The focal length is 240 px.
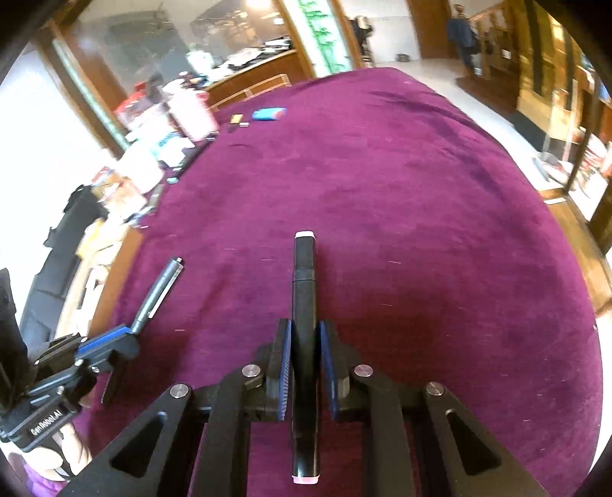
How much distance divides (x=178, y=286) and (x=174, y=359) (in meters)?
0.082

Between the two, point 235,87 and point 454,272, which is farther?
point 235,87

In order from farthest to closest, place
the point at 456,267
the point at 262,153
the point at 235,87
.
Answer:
the point at 235,87 > the point at 262,153 > the point at 456,267

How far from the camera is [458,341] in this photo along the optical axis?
11.4 centimetres

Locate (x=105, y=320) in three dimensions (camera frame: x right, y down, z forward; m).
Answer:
(-0.280, 0.082, 0.239)

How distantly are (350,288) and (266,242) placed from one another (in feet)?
0.306

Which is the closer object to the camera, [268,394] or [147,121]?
[268,394]

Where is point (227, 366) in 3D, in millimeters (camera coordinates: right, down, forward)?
(-57, 78, 159)

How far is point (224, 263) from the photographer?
220 millimetres

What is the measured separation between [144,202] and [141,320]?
401 mm

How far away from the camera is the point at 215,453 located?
0.039 meters

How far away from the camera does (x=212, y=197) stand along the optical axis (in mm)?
304

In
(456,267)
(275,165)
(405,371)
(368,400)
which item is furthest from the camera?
(275,165)

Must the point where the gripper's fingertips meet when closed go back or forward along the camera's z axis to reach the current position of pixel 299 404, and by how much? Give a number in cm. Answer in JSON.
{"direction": "back", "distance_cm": 3.6}

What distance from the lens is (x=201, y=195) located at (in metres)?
0.324

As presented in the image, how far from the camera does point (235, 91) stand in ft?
3.077

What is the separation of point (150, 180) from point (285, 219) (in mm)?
438

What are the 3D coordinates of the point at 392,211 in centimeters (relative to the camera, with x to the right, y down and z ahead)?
(7.5, -4.4, 18.5)

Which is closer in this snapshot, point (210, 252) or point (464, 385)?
point (464, 385)

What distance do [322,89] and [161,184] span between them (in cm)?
42.2

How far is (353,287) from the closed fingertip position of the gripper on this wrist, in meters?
0.051

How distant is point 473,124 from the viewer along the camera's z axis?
20.1 cm

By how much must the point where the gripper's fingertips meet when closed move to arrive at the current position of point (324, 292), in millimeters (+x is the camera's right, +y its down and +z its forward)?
(14, -16, 38)

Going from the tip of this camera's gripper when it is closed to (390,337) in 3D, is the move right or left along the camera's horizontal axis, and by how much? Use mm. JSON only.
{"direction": "right", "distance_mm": 53}

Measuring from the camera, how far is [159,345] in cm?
19.3

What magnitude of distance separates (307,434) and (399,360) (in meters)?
0.069

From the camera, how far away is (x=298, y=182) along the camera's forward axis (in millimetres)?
251
